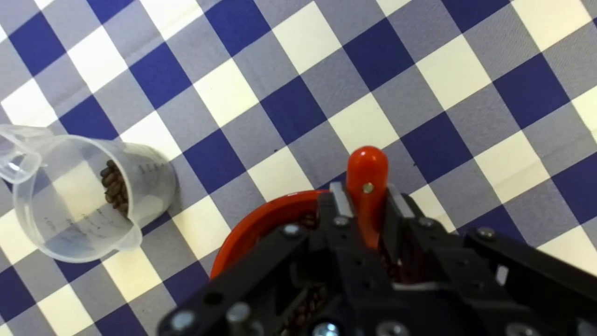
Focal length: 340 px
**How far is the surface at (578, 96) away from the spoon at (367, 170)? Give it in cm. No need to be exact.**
approx. 21 centimeters

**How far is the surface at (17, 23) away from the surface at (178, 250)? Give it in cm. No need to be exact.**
approx. 25 centimeters

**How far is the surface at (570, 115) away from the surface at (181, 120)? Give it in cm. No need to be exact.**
approx. 31 centimeters

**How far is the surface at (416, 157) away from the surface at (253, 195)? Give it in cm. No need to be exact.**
approx. 14 centimeters

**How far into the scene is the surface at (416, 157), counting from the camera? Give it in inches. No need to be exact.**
approx. 11 inches

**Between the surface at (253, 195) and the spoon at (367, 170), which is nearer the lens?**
the spoon at (367, 170)

